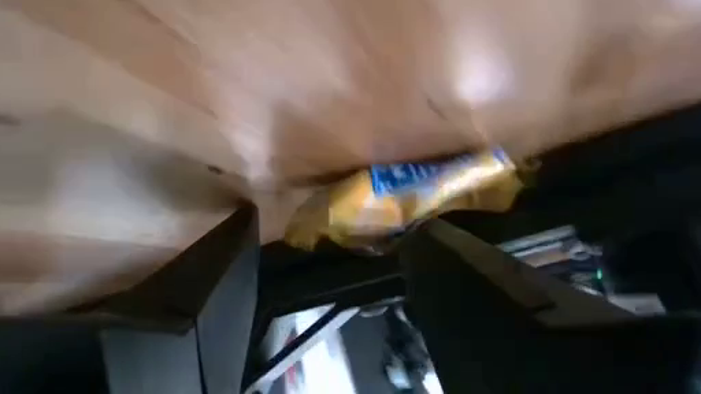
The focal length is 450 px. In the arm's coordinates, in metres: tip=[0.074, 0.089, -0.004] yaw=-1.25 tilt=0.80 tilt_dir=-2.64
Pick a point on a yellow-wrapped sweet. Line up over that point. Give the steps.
Yellow-wrapped sweet: pixel (408, 203)
Going straight down, the gripper lands at: (326, 187)
Gap right in the image ≈ 0.015 m
Gap up in the image ≈ 0.012 m (measured in the arm's xy plane; from this camera angle, the point appears below the landing spot)
Image right, in the arm's axes = (cos(yaw), sin(yaw)) = (cos(-1.25), sin(-1.25)) = (0.315, -0.949)
Image up, in the arm's axes = (-sin(yaw), cos(yaw)) = (0.949, 0.315)
Move = gap right × image right + gap up × image up = 0.015 × (0.315, -0.949) + 0.012 × (0.949, 0.315) = (0.016, -0.010) m
New position = tip + move = (0.074, 0.089) + (0.016, -0.010) = (0.090, 0.079) m
Length of the move = √(0.016² + (-0.010)²) = 0.019 m
Lined up before moving (within 0.02 m)? 0.019 < 0.02, so yes
